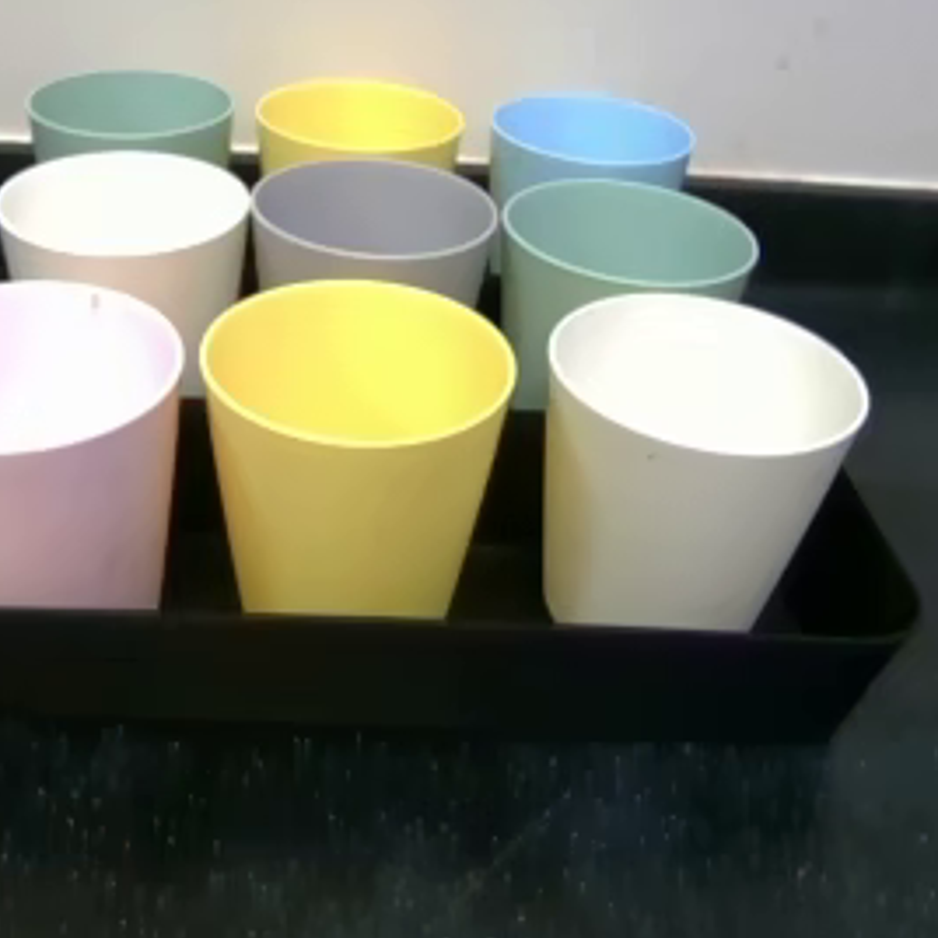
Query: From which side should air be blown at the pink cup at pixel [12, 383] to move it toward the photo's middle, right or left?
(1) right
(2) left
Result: 2
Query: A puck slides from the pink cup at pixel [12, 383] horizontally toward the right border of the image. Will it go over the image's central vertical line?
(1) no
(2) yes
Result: 2
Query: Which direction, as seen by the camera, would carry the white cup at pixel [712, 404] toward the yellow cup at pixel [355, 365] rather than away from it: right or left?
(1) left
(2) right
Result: 1
